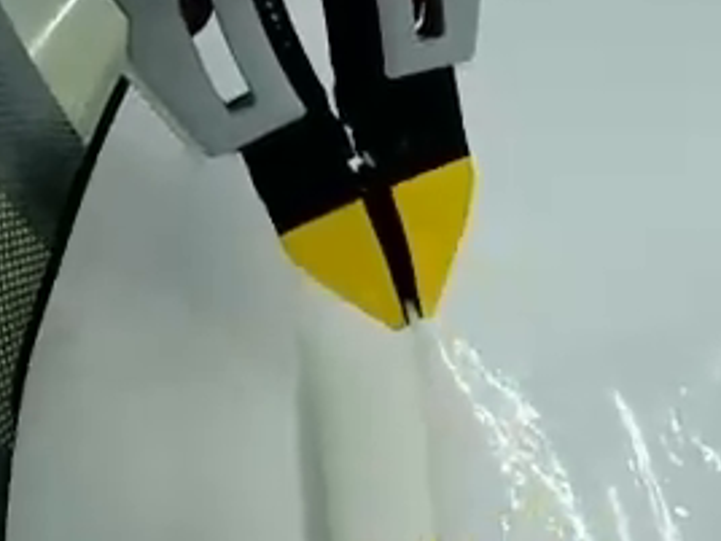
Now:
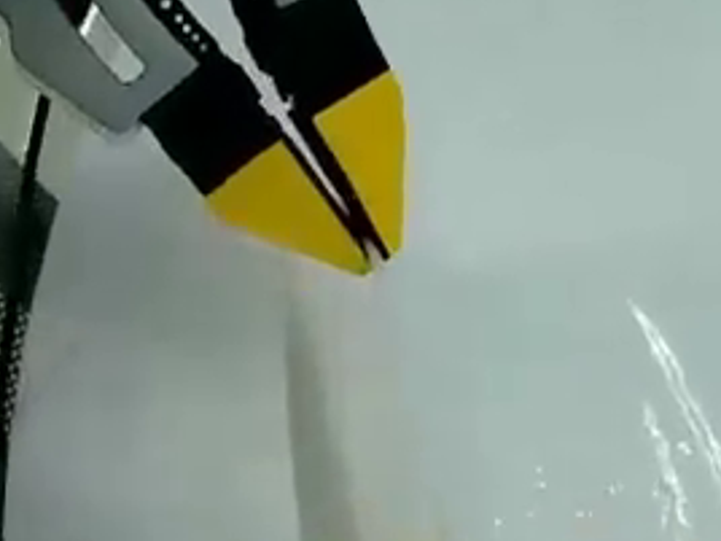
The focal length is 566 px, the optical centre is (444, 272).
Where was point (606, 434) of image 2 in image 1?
[575, 450]
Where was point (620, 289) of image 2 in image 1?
[596, 322]
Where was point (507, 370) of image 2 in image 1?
[493, 384]
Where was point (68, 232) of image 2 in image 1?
[95, 212]
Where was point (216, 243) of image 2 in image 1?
[240, 245]
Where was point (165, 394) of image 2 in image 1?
[185, 376]
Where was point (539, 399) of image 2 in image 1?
[519, 413]
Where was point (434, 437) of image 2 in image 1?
[426, 437]
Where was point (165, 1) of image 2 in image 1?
moved
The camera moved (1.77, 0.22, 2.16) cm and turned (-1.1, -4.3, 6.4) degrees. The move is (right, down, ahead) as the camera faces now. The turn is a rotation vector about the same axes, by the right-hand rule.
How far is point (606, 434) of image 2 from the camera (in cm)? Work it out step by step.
Same point in image 1: (575, 450)
Lens distortion: too large to triangulate
Depth by eye ≈ 18.6 cm
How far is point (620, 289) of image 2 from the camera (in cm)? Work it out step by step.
Same point in image 1: (596, 322)
Lens distortion: small
With the camera's turn undone = (596, 322) rotated by (1.1, 4.3, -6.4) degrees = (646, 292)
Parallax in x = 646 - 620 = 26 px
Pixels from centre = 646 - 444 = 202 px
Depth = (focal length · move right - pixels from centre · move ahead) / parallax = (566 · 1.77 - 202 · 2.16) / 26 = (1001.82 - 436.32) / 26 = 565.5 / 26 = 21.8 cm
